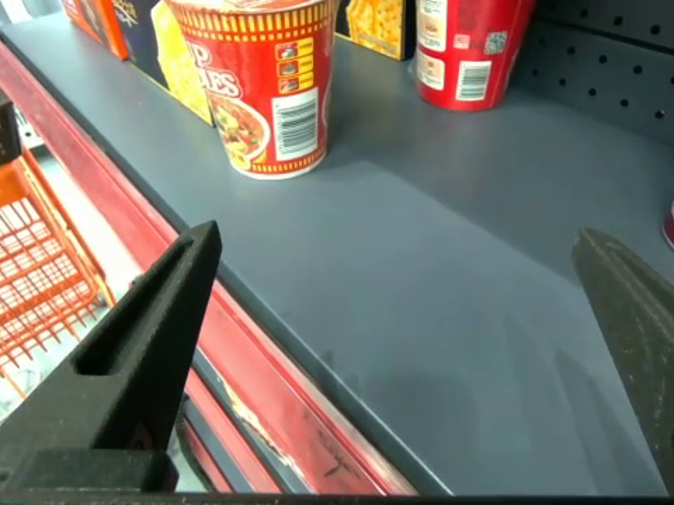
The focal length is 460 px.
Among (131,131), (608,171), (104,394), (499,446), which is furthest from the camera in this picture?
(131,131)

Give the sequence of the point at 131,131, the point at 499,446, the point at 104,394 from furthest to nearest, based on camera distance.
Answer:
the point at 131,131 → the point at 499,446 → the point at 104,394

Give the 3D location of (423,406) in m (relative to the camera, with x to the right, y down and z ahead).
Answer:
(0.031, 0.055, 0.164)

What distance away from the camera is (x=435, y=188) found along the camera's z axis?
25.1 cm

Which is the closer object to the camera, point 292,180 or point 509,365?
point 509,365

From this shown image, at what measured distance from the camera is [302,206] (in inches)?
9.81

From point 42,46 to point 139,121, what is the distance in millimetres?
208

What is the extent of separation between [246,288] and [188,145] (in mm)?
136

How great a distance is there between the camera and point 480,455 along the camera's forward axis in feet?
0.494

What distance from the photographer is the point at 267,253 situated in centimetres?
22.7

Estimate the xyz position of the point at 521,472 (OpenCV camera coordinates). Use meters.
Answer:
(0.060, 0.072, 0.146)

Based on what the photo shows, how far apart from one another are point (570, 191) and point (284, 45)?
0.542 ft

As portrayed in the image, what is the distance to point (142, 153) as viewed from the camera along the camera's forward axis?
302mm

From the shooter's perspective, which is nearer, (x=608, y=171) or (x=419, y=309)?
(x=419, y=309)

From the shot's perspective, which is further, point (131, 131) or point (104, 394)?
point (131, 131)

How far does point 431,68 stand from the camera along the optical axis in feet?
1.025

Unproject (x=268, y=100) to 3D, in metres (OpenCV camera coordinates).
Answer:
(-0.034, -0.077, 0.235)

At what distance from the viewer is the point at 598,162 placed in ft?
0.840

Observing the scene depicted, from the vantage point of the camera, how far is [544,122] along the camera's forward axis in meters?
0.295

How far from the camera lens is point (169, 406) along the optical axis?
90 millimetres

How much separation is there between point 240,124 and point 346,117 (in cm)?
9.4

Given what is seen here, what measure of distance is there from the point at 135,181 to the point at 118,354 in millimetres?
238

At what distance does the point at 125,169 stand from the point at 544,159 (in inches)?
10.21
